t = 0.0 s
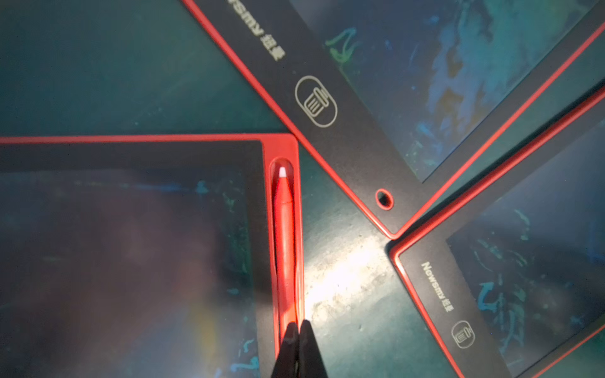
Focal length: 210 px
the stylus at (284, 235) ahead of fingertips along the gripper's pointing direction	0.8 inches
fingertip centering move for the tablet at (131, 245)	Left 2.9 inches, up 1.3 inches
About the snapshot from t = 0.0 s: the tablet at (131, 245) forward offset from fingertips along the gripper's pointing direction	0.5 inches
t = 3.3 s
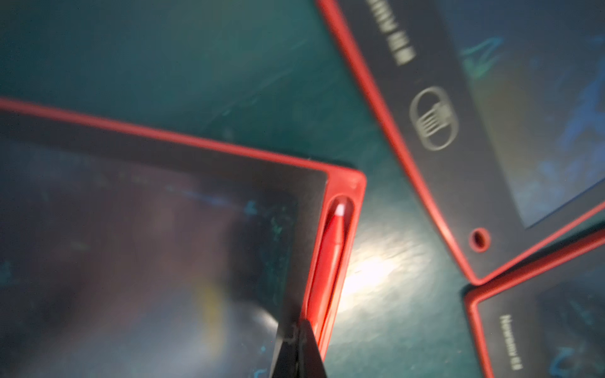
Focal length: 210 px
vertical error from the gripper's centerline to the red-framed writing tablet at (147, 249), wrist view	Up 1.4 inches
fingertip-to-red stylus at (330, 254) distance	1.4 inches
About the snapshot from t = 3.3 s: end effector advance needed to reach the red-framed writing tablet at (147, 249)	0.2 inches
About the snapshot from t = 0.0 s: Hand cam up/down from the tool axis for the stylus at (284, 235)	Up
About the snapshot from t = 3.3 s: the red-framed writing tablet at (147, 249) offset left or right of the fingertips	Left 2.4 inches
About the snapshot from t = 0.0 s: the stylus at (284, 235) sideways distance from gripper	Left 0.3 inches
